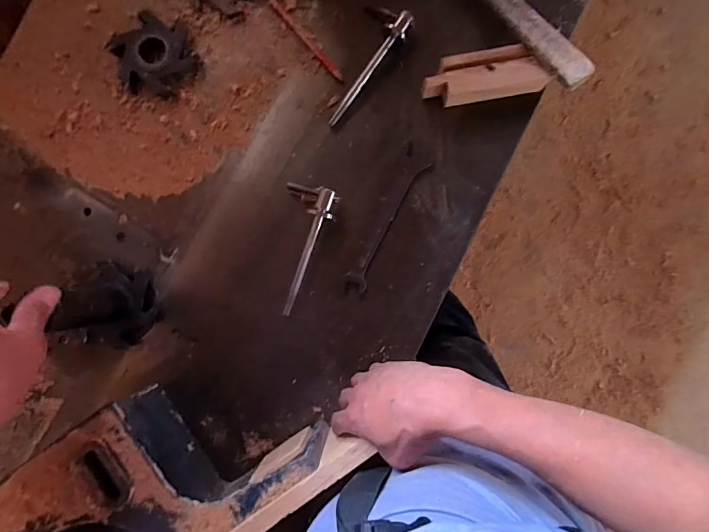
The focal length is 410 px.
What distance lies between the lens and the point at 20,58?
0.576 metres

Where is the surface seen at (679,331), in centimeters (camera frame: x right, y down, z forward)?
(104.1, 21.0, 129.1)

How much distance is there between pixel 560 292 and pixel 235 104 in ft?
3.810

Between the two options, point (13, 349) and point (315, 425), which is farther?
point (315, 425)

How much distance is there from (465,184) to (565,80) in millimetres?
162

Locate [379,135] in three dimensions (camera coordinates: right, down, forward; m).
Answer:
(0.034, -0.175, 0.543)

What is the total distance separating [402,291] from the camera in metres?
0.541

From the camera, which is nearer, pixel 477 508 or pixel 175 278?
pixel 477 508

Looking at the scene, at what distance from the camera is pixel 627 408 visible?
1.268 meters

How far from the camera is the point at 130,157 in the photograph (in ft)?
1.843

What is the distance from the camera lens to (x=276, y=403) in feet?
1.779

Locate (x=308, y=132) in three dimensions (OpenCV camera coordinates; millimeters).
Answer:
(-61, -180, 550)

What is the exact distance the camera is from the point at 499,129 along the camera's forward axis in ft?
1.751

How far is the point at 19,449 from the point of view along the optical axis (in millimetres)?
559

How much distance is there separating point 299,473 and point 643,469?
0.299 meters

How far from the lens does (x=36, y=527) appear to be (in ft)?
1.414

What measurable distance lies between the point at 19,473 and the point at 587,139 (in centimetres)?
152.0

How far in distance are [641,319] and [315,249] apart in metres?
1.197

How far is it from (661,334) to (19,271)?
5.299 ft

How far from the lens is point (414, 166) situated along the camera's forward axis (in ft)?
1.776

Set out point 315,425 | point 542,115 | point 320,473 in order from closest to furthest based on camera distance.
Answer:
point 320,473, point 315,425, point 542,115

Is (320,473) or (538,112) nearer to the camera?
(320,473)

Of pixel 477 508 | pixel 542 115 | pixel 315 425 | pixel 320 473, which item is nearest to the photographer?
pixel 477 508
